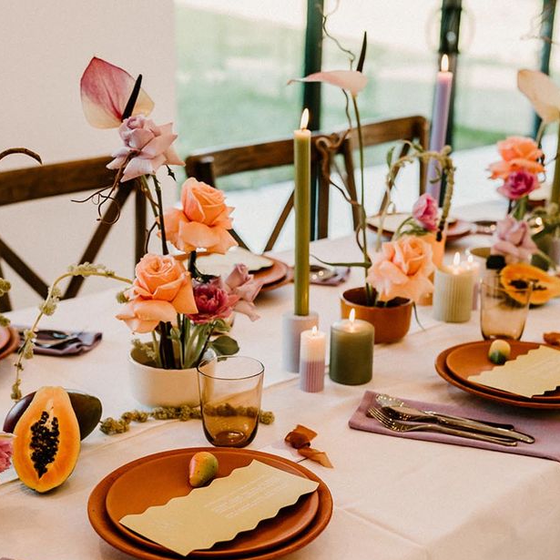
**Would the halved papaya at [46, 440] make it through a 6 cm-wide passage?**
no

